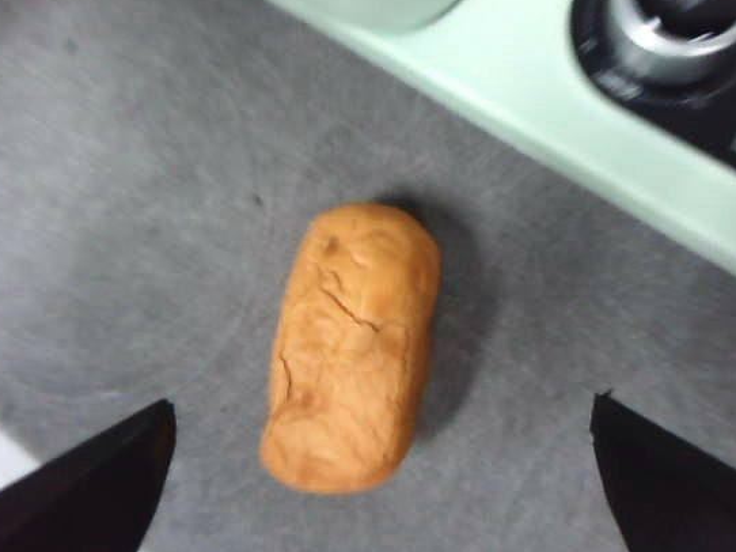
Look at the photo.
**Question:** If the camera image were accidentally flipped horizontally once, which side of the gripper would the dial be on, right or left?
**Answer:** Left.

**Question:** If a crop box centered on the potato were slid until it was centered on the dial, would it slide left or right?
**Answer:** Right.

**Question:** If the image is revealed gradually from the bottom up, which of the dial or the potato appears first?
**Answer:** The potato.

